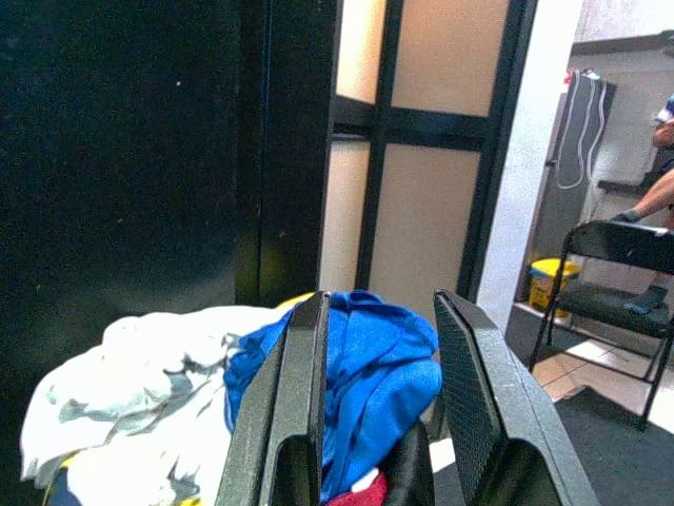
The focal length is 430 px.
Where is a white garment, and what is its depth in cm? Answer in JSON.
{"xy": [111, 392], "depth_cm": 38.0}
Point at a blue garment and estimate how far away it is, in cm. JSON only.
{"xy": [384, 378], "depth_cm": 37.2}
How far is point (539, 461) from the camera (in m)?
0.066
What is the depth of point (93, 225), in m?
0.431
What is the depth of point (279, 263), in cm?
59.7
